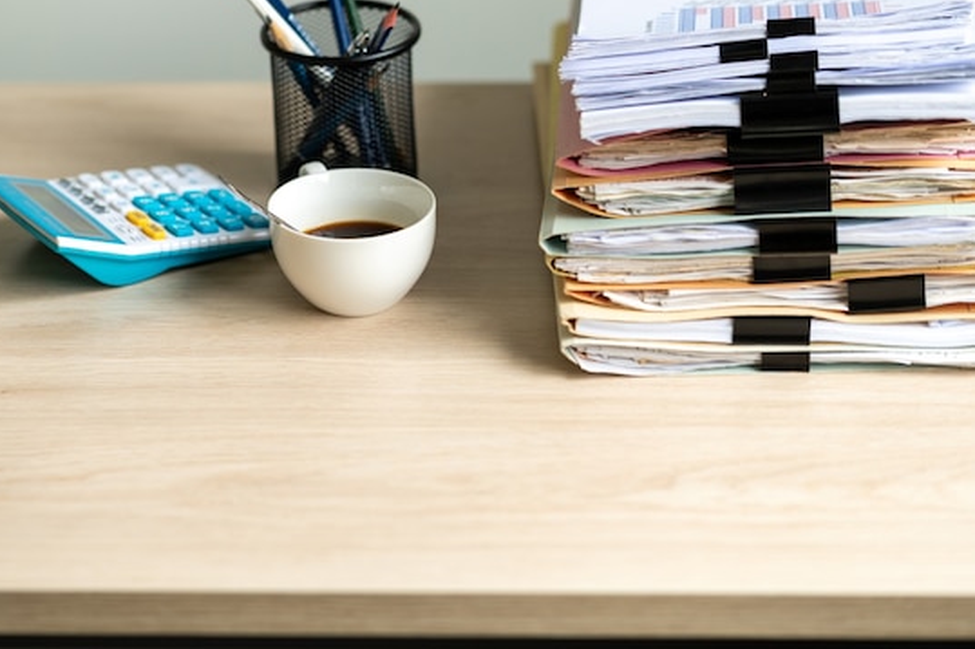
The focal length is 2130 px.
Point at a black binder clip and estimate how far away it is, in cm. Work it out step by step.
Location: (782, 188)
Endpoints: (733, 190), (831, 188)
Apparent span = √((831 − 733)² + (190 − 188)²) = 98 px
True span ≈ 4.9 cm
Depth = focal length × true span / apparent span = 2130 × 4.9 / 98 = 106.5 cm
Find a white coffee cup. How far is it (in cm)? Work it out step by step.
Location: (357, 255)
Endpoints: (272, 232), (433, 241)
Apparent span = √((433 − 272)² + (241 − 232)²) = 161 px
True span ≈ 8.6 cm
Depth = focal length × true span / apparent span = 2130 × 8.6 / 161 = 113.8 cm
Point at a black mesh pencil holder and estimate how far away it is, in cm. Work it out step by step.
Location: (344, 96)
Endpoints: (333, 167), (359, 0)
Apparent span = √((359 − 333)² + (167 − 0)²) = 169 px
True span ≈ 9.7 cm
Depth = focal length × true span / apparent span = 2130 × 9.7 / 169 = 122.3 cm
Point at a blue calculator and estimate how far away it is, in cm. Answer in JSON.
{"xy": [132, 217], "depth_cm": 119.4}
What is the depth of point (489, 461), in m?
1.025
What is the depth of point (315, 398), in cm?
107.6
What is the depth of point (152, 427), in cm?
105.5
